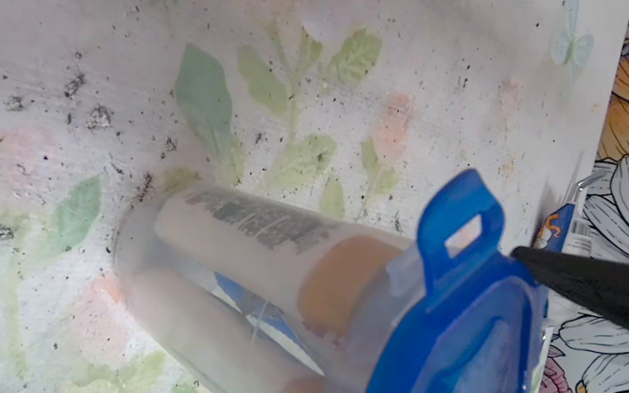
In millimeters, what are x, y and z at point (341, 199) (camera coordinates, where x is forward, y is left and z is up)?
(332, -14, -2)

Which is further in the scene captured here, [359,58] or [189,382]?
[359,58]

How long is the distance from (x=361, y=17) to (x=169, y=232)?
178mm

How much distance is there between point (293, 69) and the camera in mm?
280

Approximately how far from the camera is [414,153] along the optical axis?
388 millimetres

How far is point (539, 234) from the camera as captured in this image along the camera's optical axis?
59.6 centimetres

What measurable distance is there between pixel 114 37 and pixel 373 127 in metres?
0.189

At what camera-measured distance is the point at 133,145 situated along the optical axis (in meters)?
0.214

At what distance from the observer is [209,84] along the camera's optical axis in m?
0.239

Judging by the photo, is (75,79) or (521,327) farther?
(75,79)

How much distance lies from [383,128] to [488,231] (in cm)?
21.5

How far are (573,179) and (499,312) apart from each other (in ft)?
1.882

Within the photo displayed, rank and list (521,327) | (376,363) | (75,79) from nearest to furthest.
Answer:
(376,363), (521,327), (75,79)

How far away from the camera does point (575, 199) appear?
0.662 metres

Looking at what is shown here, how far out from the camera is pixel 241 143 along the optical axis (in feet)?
0.855

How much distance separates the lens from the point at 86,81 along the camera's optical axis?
0.632 ft

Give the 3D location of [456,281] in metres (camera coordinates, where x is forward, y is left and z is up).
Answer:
(0.140, -0.035, -0.021)

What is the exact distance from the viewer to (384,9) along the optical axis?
330 mm

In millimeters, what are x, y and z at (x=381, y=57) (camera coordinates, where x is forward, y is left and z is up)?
(337, -40, 85)

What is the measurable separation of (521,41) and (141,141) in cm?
39.1

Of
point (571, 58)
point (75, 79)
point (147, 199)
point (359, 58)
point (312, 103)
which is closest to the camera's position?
point (75, 79)

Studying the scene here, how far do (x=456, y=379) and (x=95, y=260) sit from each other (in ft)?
0.490

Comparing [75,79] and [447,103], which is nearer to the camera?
[75,79]
